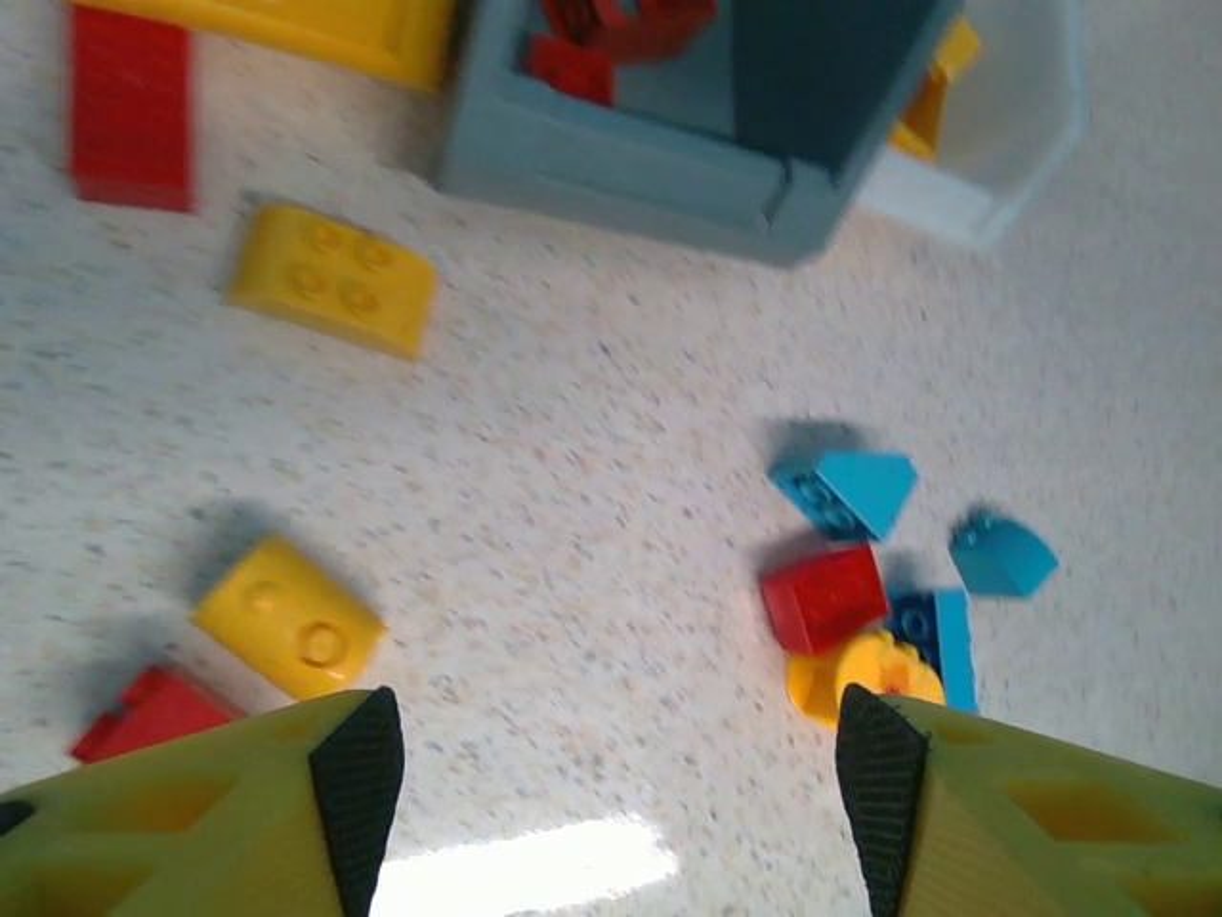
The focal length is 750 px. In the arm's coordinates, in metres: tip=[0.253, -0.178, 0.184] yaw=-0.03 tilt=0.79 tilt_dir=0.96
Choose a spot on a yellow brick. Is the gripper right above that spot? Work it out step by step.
Yellow brick: at (287, 616)
Where the gripper would land: (382, 640)
Error right in the picture ≈ -0.028 m
Error up in the picture ≈ 0.008 m
Picture right, in the arm's axes = (cos(yaw), sin(yaw)) = (cos(-0.03), sin(-0.03)) = (1.000, -0.030)
Picture up, in the arm's axes = (-sin(yaw), cos(yaw)) = (0.030, 1.000)
Move = error right × picture right + error up × picture up = -0.028 × (1.000, -0.030) + 0.008 × (0.030, 1.000) = (-0.028, 0.009) m
Goal = tip + move = (0.253, -0.178) + (-0.028, 0.009) = (0.225, -0.169) m
Length of the move = √((-0.028)² + 0.009²) = 0.029 m
Lined up (within 0.02 m)? 0.029 ≥ 0.02, so no
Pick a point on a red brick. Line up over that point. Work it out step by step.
Red brick: at (130, 106)
Where the gripper would land: (382, 640)
Error right in the picture ≈ -0.080 m
Error up in the picture ≈ 0.154 m
Picture right, in the arm's axes = (cos(yaw), sin(yaw)) = (cos(-0.03), sin(-0.03)) = (1.000, -0.030)
Picture up, in the arm's axes = (-sin(yaw), cos(yaw)) = (0.030, 1.000)
Move = error right × picture right + error up × picture up = -0.080 × (1.000, -0.030) + 0.154 × (0.030, 1.000) = (-0.075, 0.156) m
Goal = tip + move = (0.253, -0.178) + (-0.075, 0.156) = (0.178, -0.022) m
Length of the move = √((-0.075)² + 0.156²) = 0.173 m
Lined up before moving (within 0.02 m)? 0.173 ≥ 0.02, so no
